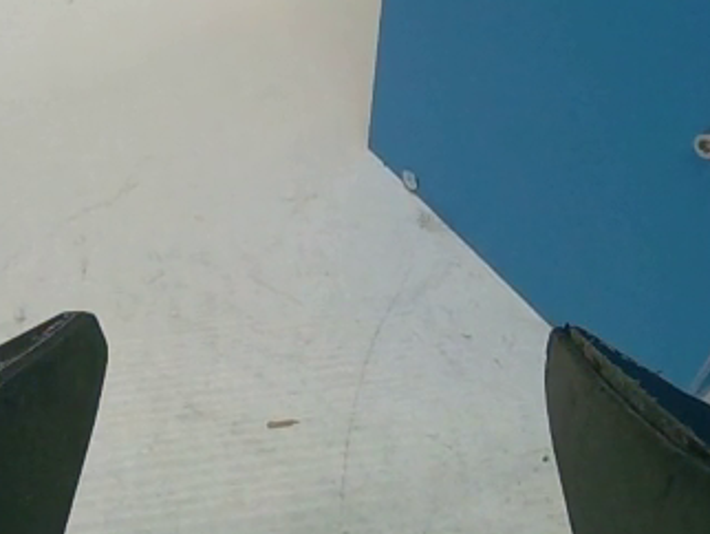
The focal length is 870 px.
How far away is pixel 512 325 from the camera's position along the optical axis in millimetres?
387

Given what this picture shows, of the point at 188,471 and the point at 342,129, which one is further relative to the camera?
the point at 342,129

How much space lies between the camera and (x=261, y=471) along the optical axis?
33.7 centimetres

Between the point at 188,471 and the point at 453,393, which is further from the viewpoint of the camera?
the point at 453,393

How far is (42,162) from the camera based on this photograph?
0.429m

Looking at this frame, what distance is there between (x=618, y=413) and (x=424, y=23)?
0.276m

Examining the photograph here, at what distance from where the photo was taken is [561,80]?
0.309 metres

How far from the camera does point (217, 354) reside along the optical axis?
36.8 cm

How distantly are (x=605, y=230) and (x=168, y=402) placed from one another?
185 millimetres

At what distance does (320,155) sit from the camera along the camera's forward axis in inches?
17.50

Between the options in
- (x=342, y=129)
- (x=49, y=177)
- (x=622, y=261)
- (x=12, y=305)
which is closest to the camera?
(x=622, y=261)

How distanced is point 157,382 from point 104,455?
0.036 meters

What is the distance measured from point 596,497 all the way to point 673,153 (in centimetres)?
18.9

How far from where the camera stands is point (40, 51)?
482 millimetres

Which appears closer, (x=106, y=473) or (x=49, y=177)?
(x=106, y=473)

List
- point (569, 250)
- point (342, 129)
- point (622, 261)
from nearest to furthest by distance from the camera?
1. point (622, 261)
2. point (569, 250)
3. point (342, 129)

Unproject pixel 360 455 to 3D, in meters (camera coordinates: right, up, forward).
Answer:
(0.002, -0.074, 0.344)

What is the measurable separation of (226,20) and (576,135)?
0.876ft

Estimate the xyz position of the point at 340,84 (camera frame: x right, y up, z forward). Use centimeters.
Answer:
(-0.8, 10.1, 47.9)

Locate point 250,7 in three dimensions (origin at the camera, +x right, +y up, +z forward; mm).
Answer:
(-63, 157, 519)

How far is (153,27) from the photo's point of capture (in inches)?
19.72

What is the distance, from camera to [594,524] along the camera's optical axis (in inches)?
4.80

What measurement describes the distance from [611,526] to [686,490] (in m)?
0.026
